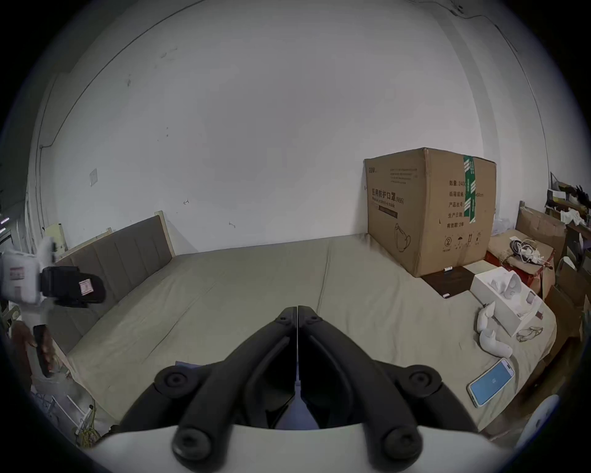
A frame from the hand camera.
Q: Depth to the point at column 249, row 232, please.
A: 117.4 cm
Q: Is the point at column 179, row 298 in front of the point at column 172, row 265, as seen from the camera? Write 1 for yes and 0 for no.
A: 1
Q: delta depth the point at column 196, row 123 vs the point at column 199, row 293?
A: 23.7 cm
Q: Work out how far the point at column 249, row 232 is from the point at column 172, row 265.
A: 61.5 cm
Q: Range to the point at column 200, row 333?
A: 45.3 cm
